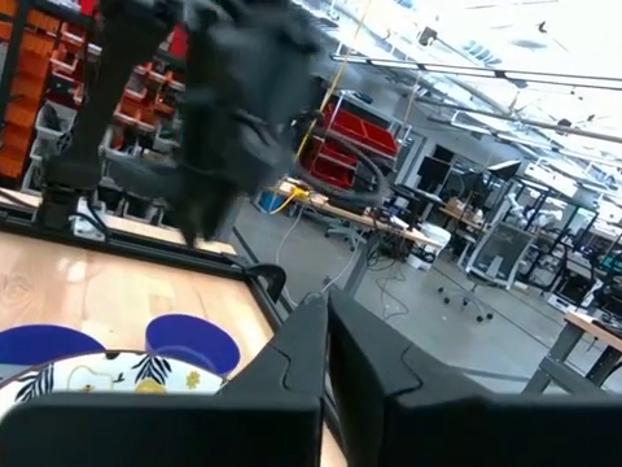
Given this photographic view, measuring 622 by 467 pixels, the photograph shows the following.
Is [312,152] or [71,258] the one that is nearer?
[71,258]

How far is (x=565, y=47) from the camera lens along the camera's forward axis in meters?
4.581

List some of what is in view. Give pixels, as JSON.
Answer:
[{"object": "floral bowl", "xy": [97, 388]}]

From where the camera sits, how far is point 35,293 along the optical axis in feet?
1.707

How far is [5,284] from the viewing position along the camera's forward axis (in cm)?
51.0

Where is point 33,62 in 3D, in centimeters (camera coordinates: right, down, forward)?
(-150.9, -92.5, 214.0)

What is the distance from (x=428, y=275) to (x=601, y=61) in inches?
112.45

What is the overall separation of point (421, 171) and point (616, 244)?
2.449 meters

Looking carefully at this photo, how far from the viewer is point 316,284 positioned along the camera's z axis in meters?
3.494

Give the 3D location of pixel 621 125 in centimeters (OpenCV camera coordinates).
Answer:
(355.7, -124.4, 503.2)

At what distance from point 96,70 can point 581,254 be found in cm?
609.4

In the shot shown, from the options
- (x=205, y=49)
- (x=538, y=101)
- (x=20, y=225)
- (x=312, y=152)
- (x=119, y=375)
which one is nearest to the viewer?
(x=119, y=375)

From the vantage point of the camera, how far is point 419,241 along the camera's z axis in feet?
10.389

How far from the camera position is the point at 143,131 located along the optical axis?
7.207 feet

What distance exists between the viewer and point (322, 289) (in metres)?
3.414

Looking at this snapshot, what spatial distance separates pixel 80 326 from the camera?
50.2cm

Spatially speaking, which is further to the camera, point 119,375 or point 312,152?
point 312,152

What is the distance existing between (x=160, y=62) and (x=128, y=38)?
181.8 cm
